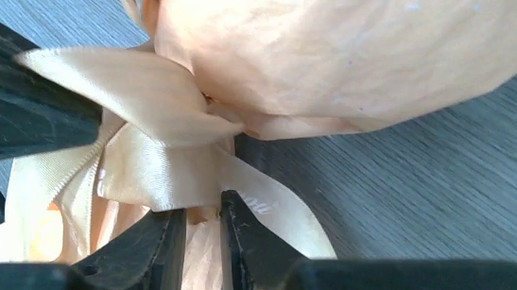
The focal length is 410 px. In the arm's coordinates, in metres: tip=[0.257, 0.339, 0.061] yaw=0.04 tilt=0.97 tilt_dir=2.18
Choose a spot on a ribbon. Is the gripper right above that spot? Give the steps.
Ribbon: pixel (162, 163)
Where the gripper would land: (267, 179)
Error right in the image: about 0.014 m (measured in the arm's xy plane; from this camera angle, the point appears left of the landing spot)
Error up in the image: about 0.017 m
Image right, in the arm's axes = (cos(yaw), sin(yaw)) = (cos(0.04), sin(0.04)) = (0.999, 0.040)
Image up, in the arm's axes = (-sin(yaw), cos(yaw)) = (-0.040, 0.999)
Move = error right * image right + error up * image up = 0.014 * (0.999, 0.040) + 0.017 * (-0.040, 0.999) = (0.013, 0.018) m
New position = tip + move = (0.257, 0.339) + (0.013, 0.018) = (0.270, 0.357) m
Distance to move = sqrt(0.013^2 + 0.018^2) = 0.022 m
Lined up (within 0.02 m)? 0.022 >= 0.02, so no
